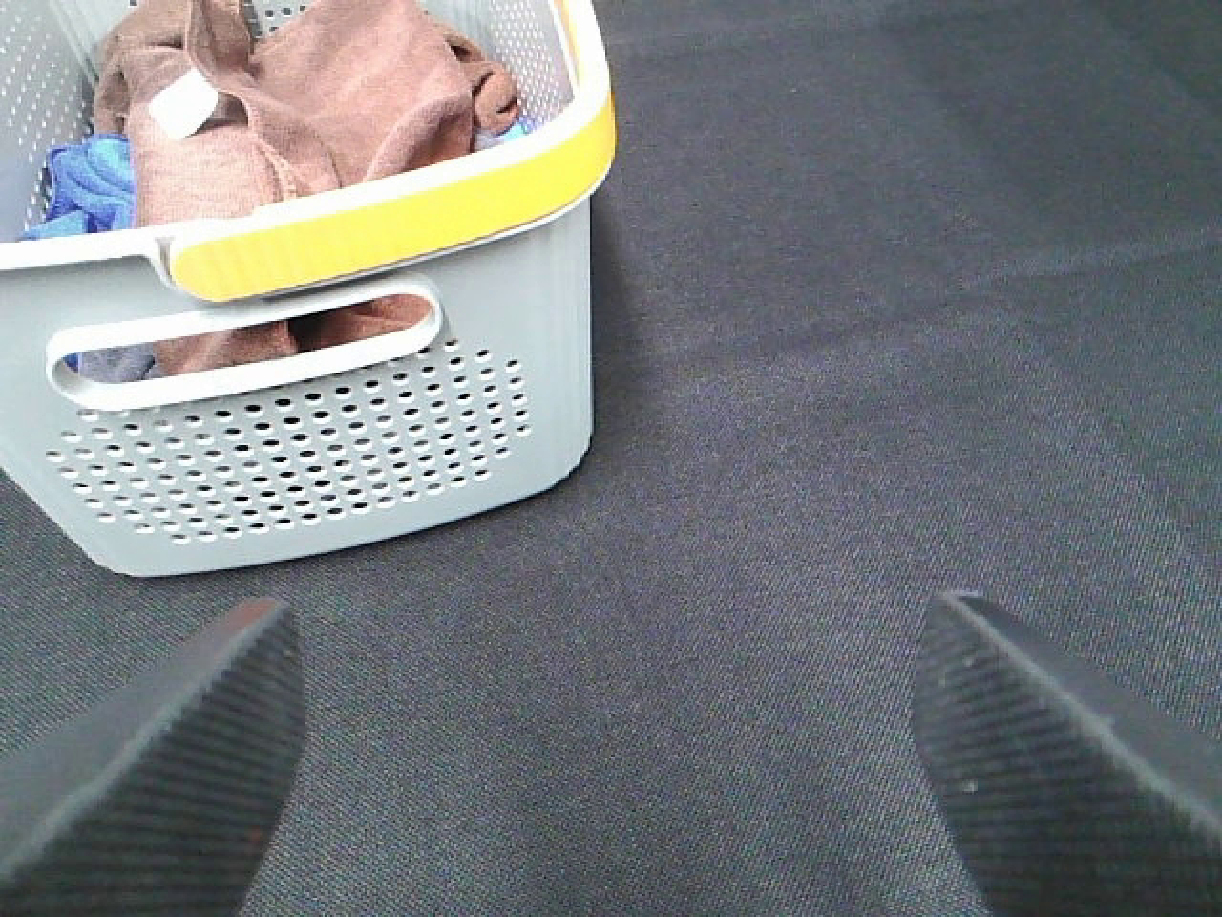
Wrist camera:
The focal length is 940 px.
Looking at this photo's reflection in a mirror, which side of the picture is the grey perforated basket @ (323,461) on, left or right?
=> Right
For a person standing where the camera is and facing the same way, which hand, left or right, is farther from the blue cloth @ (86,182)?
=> Right
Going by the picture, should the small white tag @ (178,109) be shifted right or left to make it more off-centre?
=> Left
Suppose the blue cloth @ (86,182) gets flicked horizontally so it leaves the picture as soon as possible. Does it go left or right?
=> Left
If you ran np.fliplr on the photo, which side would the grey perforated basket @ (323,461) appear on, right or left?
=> Right
